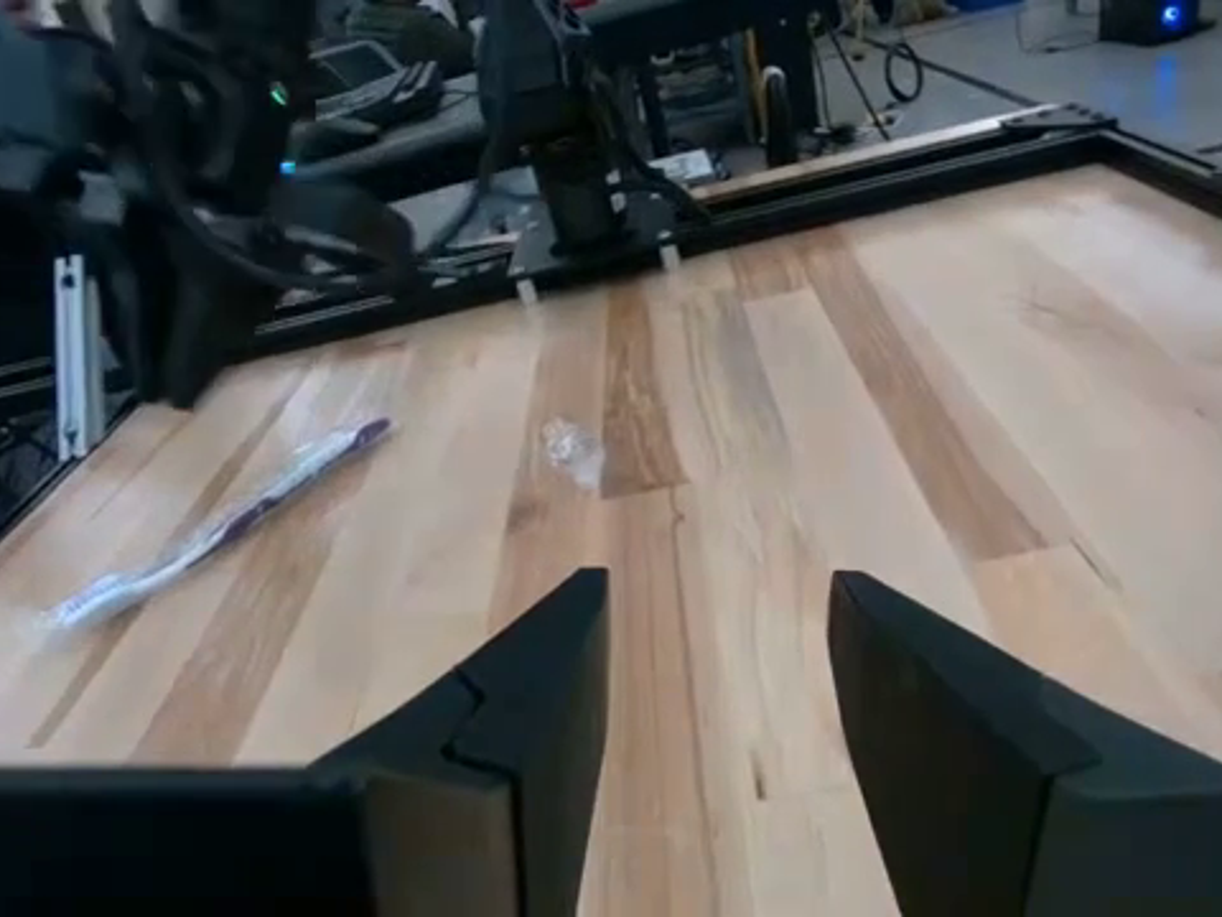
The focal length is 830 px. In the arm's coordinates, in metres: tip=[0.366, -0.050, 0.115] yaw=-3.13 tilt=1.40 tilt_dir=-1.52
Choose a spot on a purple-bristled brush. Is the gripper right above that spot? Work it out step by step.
Purple-bristled brush: pixel (118, 589)
Going straight down, the gripper lands: below the image
Gap right in the image ≈ -0.291 m
Gap up in the image ≈ 0.216 m
Image right, in the arm's axes = (cos(yaw), sin(yaw)) = (cos(-3.13), sin(-3.13)) = (-1.000, -0.012)
Image up, in the arm's axes = (-sin(yaw), cos(yaw)) = (0.012, -1.000)
Move = gap right · image right + gap up · image up = -0.291 · (-1.000, -0.012) + 0.216 · (0.012, -1.000) = (0.294, -0.213) m
New position = tip + move = (0.366, -0.050) + (0.294, -0.213) = (0.660, -0.263) m
Distance to move = √(0.294² + (-0.213)²) = 0.363 m
Lined up (within 0.02 m)? 0.363 ≥ 0.02, so no
